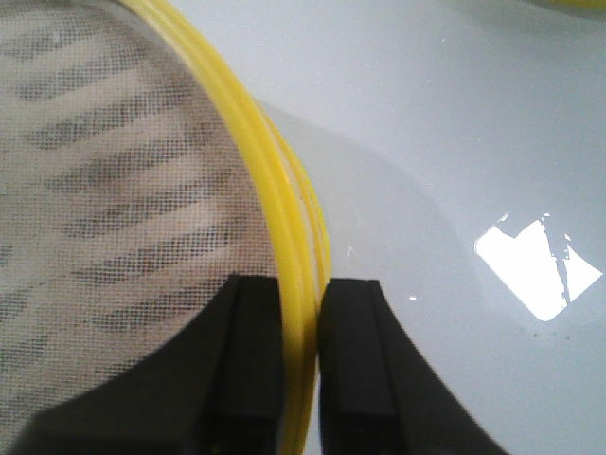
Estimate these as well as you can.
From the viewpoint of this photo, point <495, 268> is 231 millimeters away.
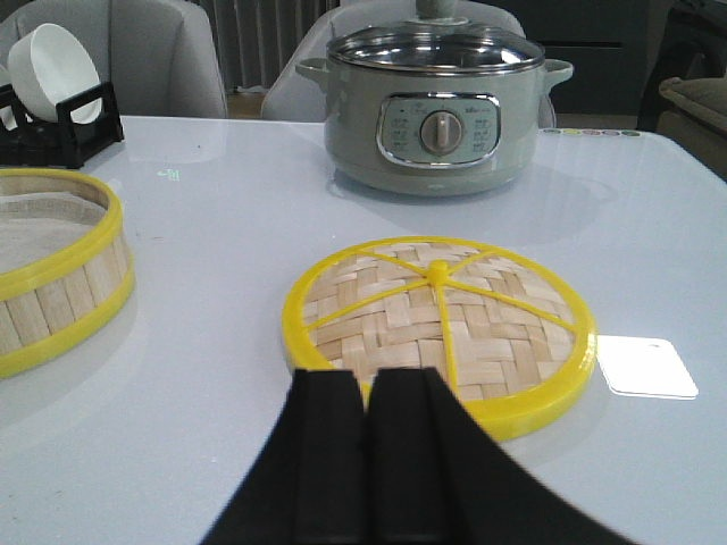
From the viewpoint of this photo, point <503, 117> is 555 millimeters away.
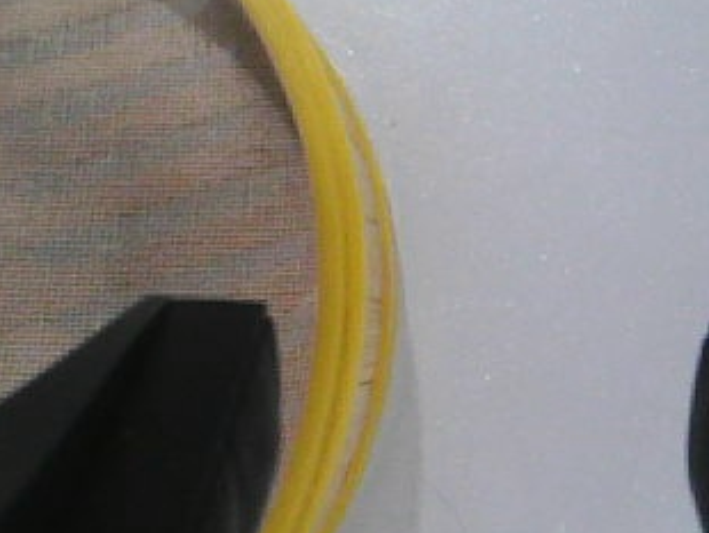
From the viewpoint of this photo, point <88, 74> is 268 millimeters away.
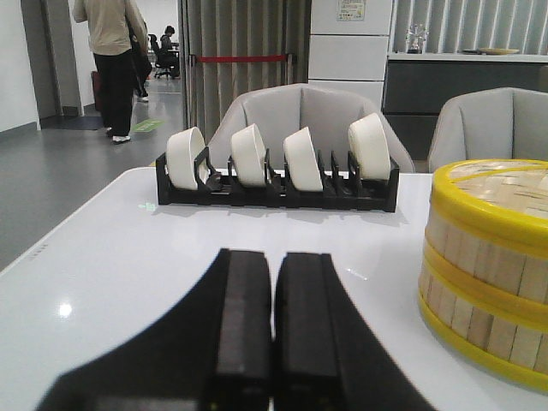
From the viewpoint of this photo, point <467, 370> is 365 millimeters away.
